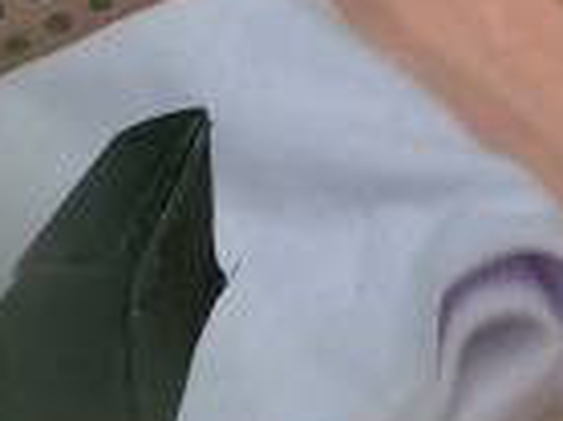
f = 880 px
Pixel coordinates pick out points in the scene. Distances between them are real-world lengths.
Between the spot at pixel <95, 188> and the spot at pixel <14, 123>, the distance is 19 cm.
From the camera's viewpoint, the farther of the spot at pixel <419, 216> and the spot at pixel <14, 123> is the spot at pixel <14, 123>.
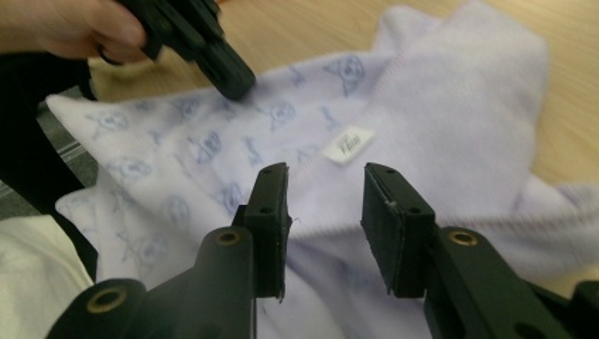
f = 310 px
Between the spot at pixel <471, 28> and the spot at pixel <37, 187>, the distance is 52 cm.
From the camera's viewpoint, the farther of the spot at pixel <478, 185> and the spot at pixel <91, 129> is the spot at pixel <91, 129>.
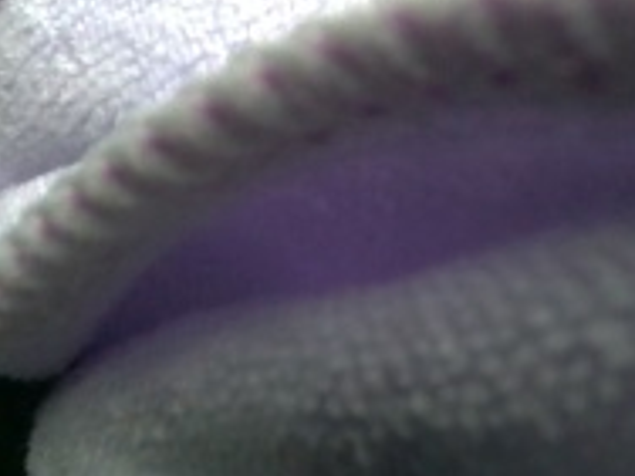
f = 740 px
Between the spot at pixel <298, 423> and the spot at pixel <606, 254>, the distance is 3 cm.
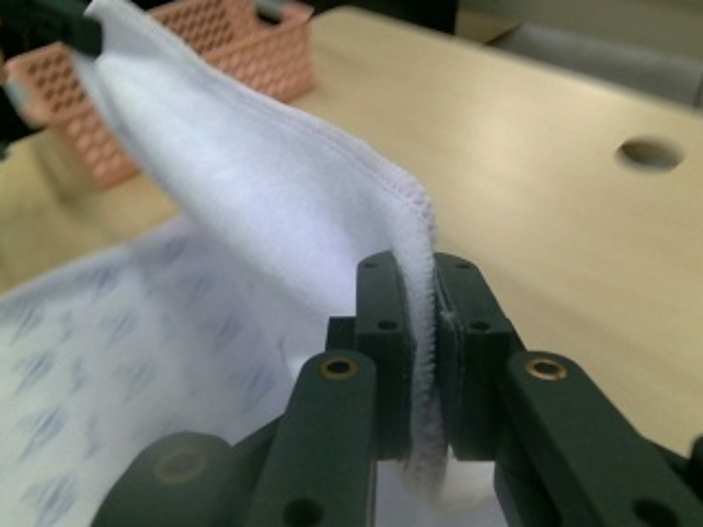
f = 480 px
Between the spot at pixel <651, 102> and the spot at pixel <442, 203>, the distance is 25 cm.
